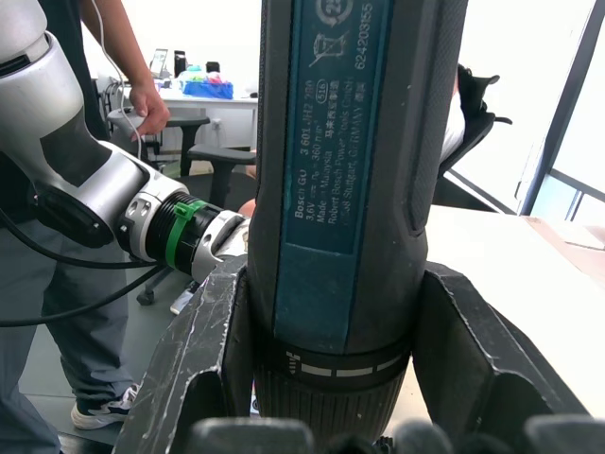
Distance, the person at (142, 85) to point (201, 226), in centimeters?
70.5 cm
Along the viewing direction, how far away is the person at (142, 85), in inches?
32.3 in
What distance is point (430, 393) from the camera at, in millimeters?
77 mm
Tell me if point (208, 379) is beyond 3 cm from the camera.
yep
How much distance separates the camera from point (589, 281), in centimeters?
44.7 cm
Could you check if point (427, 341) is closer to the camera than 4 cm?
nope
